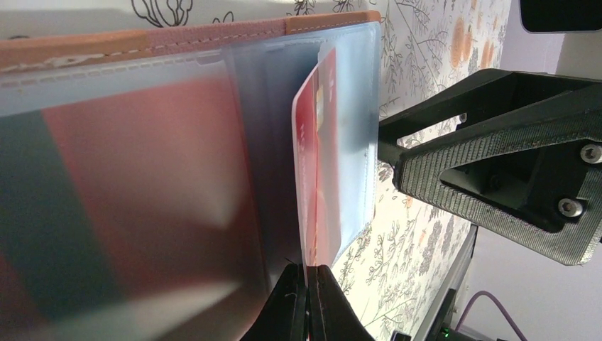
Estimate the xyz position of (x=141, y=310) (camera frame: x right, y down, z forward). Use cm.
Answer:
(-3.6, 3.2, 6.8)

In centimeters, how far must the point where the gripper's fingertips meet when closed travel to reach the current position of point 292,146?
4.2

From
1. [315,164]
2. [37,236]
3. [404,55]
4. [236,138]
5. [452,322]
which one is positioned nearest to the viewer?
[37,236]

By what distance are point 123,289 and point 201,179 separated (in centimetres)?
2.8

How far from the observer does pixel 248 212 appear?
90 mm

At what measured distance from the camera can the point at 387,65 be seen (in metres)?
0.16

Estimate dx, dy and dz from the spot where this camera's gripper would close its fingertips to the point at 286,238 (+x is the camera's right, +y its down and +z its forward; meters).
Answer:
(-0.007, -0.010, 0.012)

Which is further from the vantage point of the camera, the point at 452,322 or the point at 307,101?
the point at 452,322

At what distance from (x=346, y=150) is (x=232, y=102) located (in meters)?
0.06

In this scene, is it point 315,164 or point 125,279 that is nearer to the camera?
point 125,279

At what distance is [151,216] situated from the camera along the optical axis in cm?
6.6

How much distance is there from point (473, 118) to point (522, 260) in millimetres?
628

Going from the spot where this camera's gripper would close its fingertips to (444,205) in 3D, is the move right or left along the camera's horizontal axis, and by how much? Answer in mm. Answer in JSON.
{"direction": "right", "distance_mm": 52}

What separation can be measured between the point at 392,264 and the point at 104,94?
22.0 cm

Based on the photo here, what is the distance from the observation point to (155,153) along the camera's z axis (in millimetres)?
64

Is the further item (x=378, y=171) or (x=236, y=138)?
(x=378, y=171)

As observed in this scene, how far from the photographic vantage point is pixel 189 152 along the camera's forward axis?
2.76 inches

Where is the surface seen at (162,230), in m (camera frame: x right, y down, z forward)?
(-0.031, 0.014, 0.069)

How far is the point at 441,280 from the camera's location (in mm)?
430

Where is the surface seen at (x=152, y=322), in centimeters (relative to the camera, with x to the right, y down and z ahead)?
(-3.5, 3.6, 7.2)

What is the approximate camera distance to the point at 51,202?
5.1 cm

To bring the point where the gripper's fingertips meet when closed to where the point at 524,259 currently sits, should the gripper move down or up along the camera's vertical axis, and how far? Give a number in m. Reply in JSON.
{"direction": "down", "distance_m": 0.148}

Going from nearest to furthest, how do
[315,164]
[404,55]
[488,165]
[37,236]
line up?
[37,236] < [315,164] < [488,165] < [404,55]

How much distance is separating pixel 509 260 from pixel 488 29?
497 millimetres

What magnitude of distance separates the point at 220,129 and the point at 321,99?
0.122ft

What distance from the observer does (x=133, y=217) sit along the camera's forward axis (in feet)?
0.20

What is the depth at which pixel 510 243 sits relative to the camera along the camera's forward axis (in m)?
0.63
